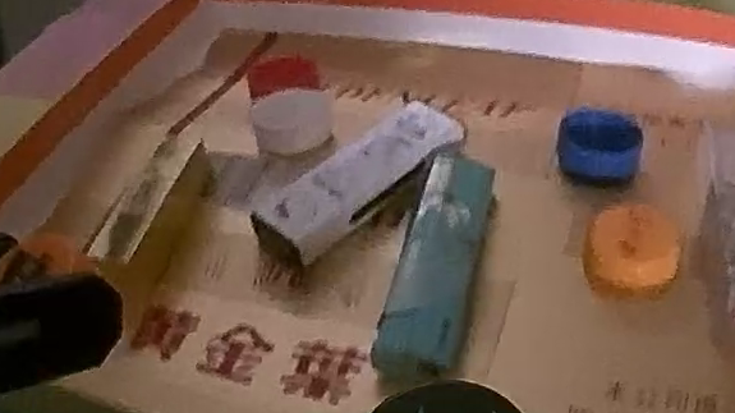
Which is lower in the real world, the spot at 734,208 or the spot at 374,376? the spot at 374,376
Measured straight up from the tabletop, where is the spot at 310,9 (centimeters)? 1.7 cm
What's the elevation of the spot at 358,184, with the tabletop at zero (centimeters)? 1.6 cm
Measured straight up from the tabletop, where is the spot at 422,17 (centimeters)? 1.7 cm
